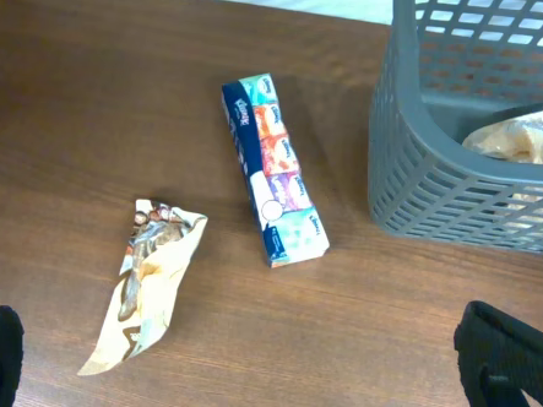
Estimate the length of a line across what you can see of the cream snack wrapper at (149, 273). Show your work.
Physical span ≈ 18.2 cm
Opposite edges: (120, 362), (172, 208)
Apparent span = sqrt((172 - 120)^2 + (362 - 208)^2) = 163 px
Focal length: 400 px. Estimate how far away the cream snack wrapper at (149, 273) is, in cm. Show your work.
Depth = focal length * physical span / apparent span = 400 * 18.2 / 163 = 44.7 cm
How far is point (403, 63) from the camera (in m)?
0.301
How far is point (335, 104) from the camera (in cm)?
62.4
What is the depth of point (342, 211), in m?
0.550
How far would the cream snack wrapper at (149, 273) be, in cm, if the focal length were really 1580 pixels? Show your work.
Depth = focal length * physical span / apparent span = 1580 * 18.2 / 163 = 176.4 cm
